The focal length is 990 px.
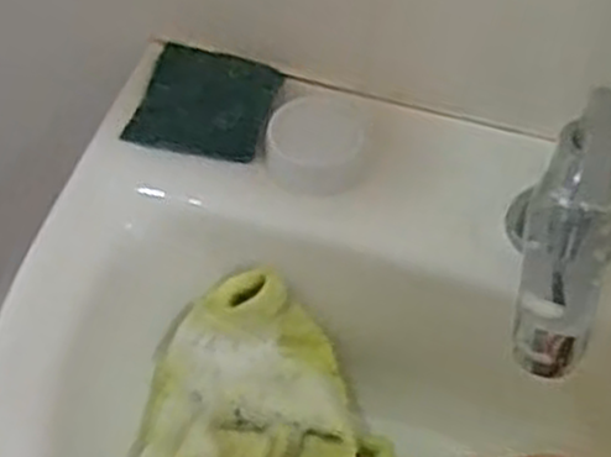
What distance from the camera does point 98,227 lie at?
19.33 inches

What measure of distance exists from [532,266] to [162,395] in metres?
0.194

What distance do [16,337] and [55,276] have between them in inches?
1.46

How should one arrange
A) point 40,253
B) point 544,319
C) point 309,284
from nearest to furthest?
point 544,319 < point 40,253 < point 309,284

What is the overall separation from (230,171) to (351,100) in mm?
71

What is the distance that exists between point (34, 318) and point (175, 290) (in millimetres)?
84

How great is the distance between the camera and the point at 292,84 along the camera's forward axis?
535mm

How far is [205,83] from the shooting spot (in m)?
0.529

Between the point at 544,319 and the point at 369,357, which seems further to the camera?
the point at 369,357

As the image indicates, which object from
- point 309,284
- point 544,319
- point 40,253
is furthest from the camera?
point 309,284

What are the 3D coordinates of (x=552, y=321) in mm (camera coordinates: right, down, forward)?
(93, 35, 388)

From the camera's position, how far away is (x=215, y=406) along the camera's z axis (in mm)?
495

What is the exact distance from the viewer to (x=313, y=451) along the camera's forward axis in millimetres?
480

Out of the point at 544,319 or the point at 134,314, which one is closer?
the point at 544,319

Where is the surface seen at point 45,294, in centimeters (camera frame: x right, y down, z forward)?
(-12.4, 3.2, 46.6)

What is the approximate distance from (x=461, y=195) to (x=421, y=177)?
22 mm

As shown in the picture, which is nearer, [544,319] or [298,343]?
[544,319]

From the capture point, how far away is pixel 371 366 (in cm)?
53.4

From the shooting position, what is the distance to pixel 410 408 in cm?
54.0

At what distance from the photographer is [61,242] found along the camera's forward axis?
0.477 meters

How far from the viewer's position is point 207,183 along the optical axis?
1.657 feet

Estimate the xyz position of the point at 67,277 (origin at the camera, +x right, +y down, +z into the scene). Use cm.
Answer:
(-11.6, 2.4, 47.6)

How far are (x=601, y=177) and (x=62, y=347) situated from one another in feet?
0.851
